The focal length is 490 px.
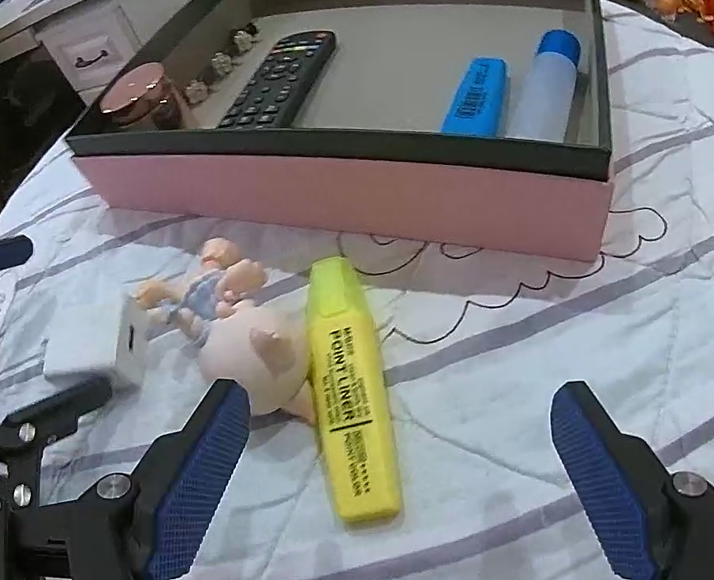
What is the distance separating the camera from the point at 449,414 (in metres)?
0.164

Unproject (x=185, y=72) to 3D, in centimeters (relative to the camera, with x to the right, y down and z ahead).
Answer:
(-12.7, -15.3, 31.0)

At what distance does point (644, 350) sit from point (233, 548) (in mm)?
166

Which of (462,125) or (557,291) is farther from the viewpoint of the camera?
(462,125)

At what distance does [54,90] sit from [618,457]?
64.36 inches

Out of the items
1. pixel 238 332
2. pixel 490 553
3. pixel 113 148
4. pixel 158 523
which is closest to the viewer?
pixel 158 523

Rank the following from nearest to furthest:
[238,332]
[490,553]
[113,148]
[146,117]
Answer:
[490,553], [238,332], [113,148], [146,117]

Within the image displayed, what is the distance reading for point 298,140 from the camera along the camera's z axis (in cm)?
18.0

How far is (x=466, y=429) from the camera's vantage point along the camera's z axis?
15.9cm

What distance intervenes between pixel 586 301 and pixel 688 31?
92.6 cm

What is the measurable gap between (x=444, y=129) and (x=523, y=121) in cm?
3.7

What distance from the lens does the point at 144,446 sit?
0.187m

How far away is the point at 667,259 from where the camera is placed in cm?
17.0

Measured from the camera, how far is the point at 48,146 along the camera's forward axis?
1341 mm

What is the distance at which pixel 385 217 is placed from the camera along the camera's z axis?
0.201 meters

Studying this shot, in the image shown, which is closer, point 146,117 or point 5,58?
point 146,117

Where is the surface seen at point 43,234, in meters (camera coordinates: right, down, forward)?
(-0.215, -0.034, 0.282)

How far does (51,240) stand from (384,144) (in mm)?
241

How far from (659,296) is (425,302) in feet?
0.309

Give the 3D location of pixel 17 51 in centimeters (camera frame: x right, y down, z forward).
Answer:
(-87.2, -57.3, 89.3)

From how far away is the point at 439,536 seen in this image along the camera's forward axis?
14.1cm

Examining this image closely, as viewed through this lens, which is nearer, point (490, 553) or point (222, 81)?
point (490, 553)

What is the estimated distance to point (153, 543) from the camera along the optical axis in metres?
0.067
